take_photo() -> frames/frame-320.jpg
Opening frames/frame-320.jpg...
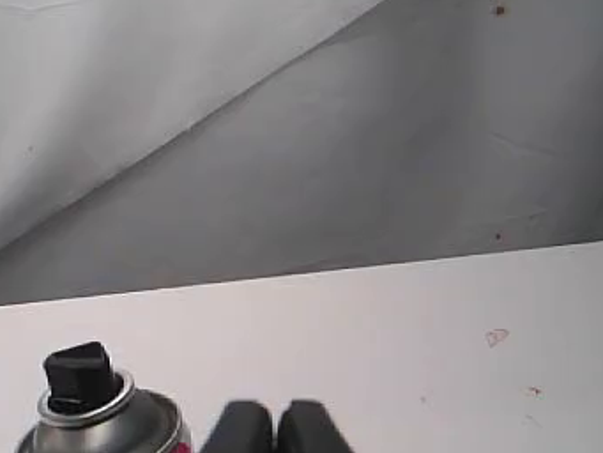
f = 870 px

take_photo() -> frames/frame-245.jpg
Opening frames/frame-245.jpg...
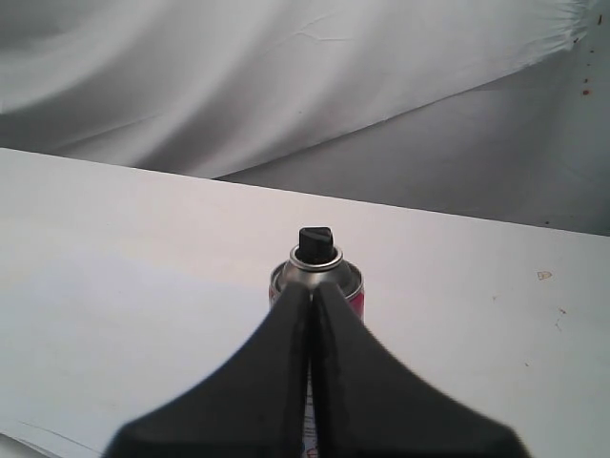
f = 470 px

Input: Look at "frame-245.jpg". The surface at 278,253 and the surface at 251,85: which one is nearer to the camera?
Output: surface at 278,253
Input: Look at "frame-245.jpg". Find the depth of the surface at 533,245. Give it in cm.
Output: 58.7
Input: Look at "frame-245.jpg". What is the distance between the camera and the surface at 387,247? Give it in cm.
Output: 58.4
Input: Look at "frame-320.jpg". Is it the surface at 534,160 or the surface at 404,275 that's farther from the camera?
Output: surface at 534,160
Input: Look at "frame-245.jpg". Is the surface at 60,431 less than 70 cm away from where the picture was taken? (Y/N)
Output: Y
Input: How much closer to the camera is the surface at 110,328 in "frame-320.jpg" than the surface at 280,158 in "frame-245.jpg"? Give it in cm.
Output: 38.1
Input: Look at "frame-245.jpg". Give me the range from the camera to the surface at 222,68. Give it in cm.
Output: 96.8
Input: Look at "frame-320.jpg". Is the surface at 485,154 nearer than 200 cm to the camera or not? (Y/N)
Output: Y
